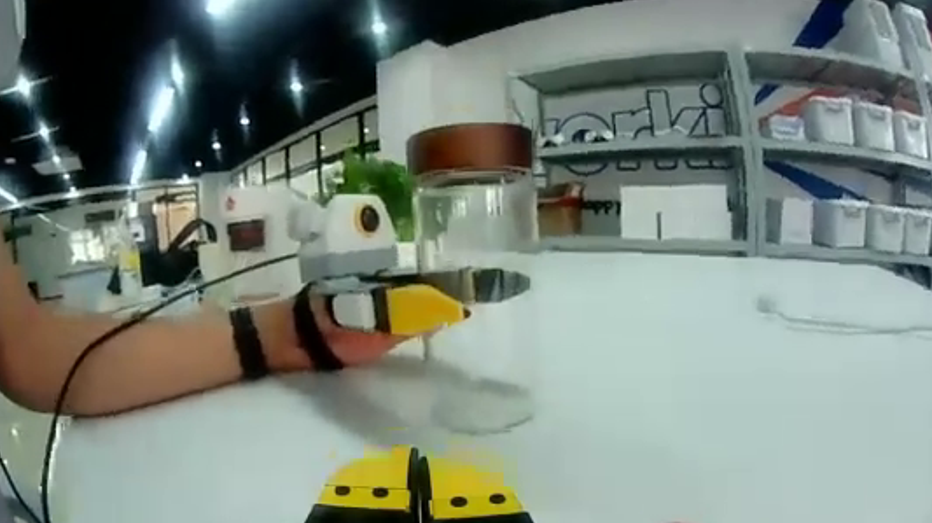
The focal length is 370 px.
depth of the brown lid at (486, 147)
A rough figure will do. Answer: 184 mm
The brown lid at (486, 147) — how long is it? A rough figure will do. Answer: 71 mm
